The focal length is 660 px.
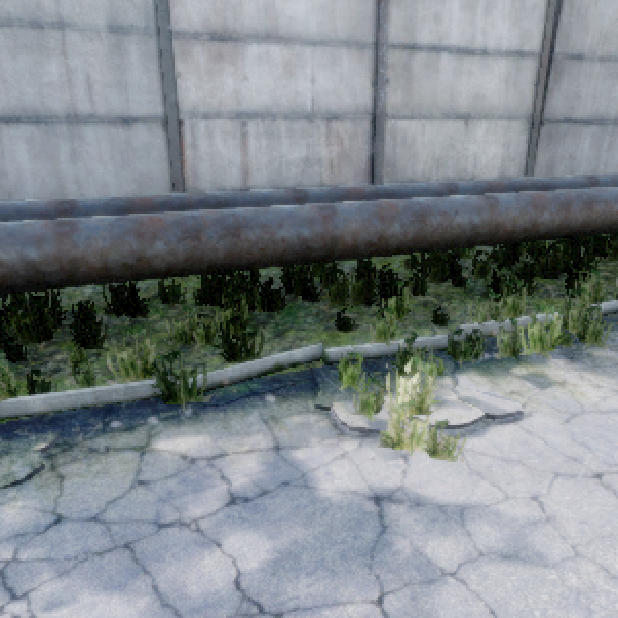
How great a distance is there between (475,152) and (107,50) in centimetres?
547

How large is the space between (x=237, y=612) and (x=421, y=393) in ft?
7.97

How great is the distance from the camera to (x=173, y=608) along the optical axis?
10.9 feet

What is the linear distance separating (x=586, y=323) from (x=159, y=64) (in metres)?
5.85

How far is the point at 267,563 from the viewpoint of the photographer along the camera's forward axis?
363cm

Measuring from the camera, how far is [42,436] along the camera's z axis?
4.86m

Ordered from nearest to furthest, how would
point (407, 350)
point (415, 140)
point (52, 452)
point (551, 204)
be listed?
1. point (52, 452)
2. point (407, 350)
3. point (551, 204)
4. point (415, 140)

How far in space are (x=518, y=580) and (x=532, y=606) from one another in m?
0.21

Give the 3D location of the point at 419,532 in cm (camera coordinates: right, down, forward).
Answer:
(69, 138, 385)

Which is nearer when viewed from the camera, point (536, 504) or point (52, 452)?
point (536, 504)

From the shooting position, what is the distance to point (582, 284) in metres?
7.91

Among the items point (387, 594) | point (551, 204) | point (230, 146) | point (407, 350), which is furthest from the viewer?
point (230, 146)

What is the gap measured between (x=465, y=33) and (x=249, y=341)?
19.8ft

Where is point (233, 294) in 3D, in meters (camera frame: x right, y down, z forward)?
(-0.74, -0.11, 6.85)

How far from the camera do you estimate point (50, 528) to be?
3.98 metres

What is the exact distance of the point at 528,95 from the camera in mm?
10642

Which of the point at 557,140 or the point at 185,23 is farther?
the point at 557,140

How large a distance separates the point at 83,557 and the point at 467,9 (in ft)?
29.6

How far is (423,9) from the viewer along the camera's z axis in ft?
31.3

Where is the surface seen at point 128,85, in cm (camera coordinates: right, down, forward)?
(-208, -258, 844)

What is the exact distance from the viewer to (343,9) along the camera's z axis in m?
9.14

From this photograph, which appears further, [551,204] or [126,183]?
[126,183]

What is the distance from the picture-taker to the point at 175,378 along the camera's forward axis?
5.40 meters
